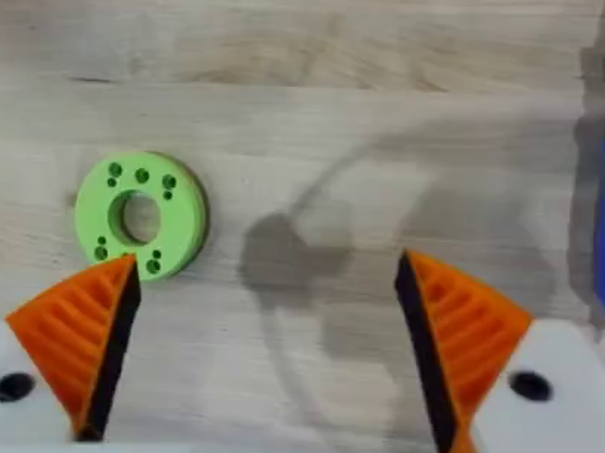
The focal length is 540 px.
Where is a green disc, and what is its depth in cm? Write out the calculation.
Pixel: (148, 173)
Edge pixels: (75, 216), (205, 216)
Size in the image = 205 - 75 = 130 px
Physical size ~ 9.0 cm
Depth = focal length * physical size / size in the image = 540 * 9.0 / 130 = 37.4 cm
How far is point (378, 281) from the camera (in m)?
0.35
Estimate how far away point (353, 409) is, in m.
0.36
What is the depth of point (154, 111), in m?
0.37
